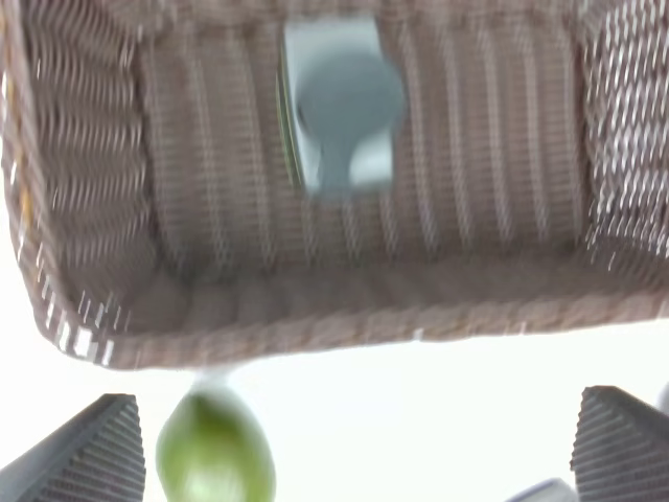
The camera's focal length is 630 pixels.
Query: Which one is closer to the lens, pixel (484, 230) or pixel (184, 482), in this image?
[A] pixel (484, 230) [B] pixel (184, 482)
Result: B
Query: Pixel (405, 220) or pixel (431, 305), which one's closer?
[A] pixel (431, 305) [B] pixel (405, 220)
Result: A
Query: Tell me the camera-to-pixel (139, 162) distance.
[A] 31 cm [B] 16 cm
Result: A
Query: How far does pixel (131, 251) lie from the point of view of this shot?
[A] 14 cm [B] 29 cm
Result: B
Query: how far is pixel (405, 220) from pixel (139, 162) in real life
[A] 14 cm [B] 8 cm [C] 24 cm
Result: A
